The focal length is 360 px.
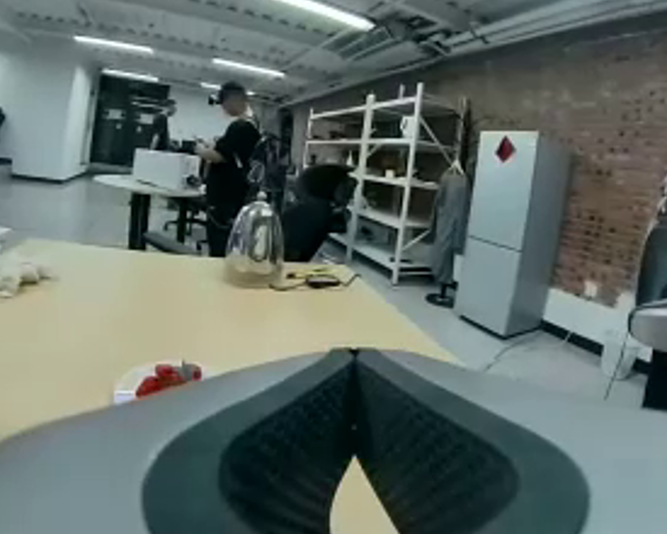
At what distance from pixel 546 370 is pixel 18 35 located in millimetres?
7570

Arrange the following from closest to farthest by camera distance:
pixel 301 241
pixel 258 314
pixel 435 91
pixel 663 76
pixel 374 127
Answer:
pixel 258 314 → pixel 301 241 → pixel 663 76 → pixel 435 91 → pixel 374 127

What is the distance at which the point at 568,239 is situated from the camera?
2.539m

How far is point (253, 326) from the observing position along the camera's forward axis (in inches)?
28.85

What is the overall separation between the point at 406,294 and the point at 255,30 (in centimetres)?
352.8

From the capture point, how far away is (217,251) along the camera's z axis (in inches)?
106.30

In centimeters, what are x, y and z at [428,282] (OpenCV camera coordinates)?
(96.7, 17.9, 373.6)

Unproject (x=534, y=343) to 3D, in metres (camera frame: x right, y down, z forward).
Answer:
(1.461, 0.614, 2.536)

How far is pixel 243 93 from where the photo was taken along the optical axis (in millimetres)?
2345

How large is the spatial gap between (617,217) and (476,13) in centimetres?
241.3

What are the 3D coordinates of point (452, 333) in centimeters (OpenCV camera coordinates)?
(85.5, 50.5, 263.8)

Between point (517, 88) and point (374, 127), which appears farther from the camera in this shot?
point (374, 127)

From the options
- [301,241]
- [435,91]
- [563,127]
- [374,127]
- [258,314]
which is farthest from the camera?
[374,127]

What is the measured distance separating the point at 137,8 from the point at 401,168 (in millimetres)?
3820

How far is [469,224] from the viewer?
272.6 centimetres

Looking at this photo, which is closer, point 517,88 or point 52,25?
point 517,88

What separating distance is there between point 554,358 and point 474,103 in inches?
96.40

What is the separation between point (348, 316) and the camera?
84.6 centimetres

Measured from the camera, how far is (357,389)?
11.3 centimetres

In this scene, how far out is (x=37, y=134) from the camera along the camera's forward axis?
4.474 metres

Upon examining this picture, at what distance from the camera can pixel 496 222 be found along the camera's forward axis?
2.512 metres

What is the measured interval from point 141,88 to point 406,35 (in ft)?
12.282

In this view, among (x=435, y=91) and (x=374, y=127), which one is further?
(x=374, y=127)
